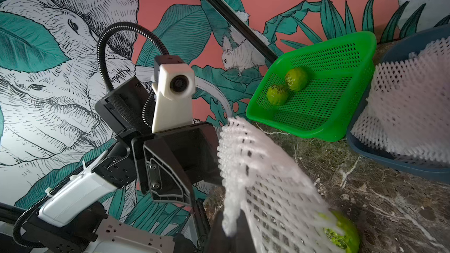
Give me the fingertip distance to the green basket located at (332, 129). A rough figure will do. Write numbers in words.
Answer:
Thirty-six centimetres
What's the remaining forward stroke to the dark blue tub located at (404, 164)? A rough figure will do. Write numbers in words.
Answer:
Fourteen centimetres
With respect to the gripper, is the dark blue tub located at (404, 164) located on the left or on the right?
Answer:
Right
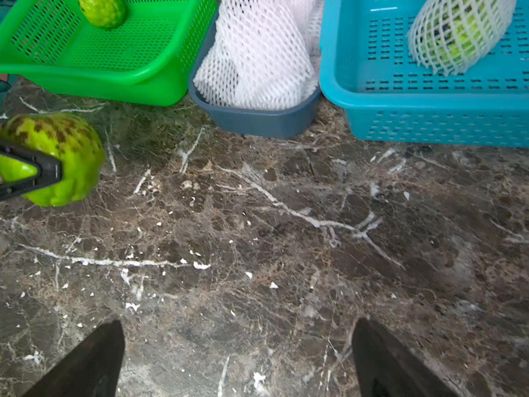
Give me the fingertip distance to the green basket located at (88, 75). A rough figure will do. Write numbers in words.
Answer:
Thirty-five centimetres
What's the remaining forward stroke to the netted apple located at (459, 26)? A rough figure will do. Write numbers in words.
Answer:
Twenty-three centimetres
With respect to the gripper, is the netted apple located at (459, 26) located on the left or on the right?
Answer:
Right
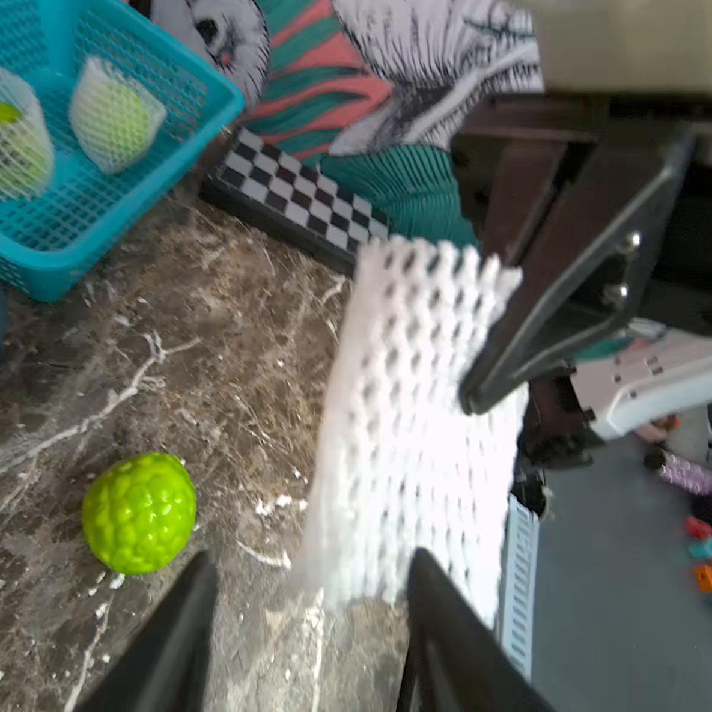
Give me the fingertip distance to the blue basket located at (143, 197). A rough figure will do. Write numbers in words.
Answer:
Thirty-three centimetres
